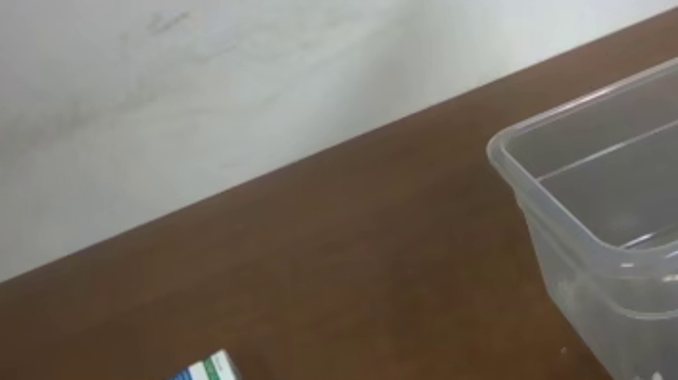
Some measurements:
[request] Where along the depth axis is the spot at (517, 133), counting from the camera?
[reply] I'd say 31.0 centimeters.
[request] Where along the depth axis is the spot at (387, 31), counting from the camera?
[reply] I'd say 60.5 centimeters.
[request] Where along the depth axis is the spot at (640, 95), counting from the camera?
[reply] I'd say 31.5 centimeters.
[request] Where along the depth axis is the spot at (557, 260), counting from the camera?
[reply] I'd say 26.6 centimeters.
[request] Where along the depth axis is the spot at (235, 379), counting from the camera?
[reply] I'd say 34.4 centimeters.
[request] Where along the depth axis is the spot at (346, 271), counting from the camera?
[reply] I'd say 44.1 centimeters.
